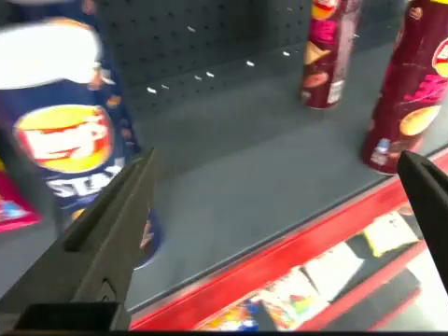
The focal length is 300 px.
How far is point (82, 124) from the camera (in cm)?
17.6
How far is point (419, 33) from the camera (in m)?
0.276
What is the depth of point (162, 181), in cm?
37.1
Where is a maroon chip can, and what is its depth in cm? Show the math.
Location: (334, 20)
Endpoints: (306, 49), (349, 55)
Size in pixels = √((349 - 306)² + (55 - 49)²) = 43 px
Real size ≈ 6.1 cm
Depth = focal length · real size / size in pixels = 300 · 6.1 / 43 = 42.6 cm
